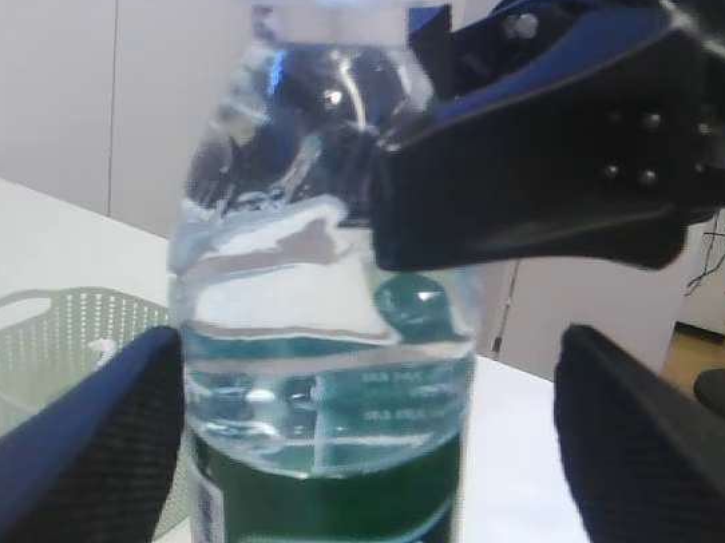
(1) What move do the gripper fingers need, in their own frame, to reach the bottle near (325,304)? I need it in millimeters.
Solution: Left 8 millimeters / up 14 millimeters / forward 1 millimeter
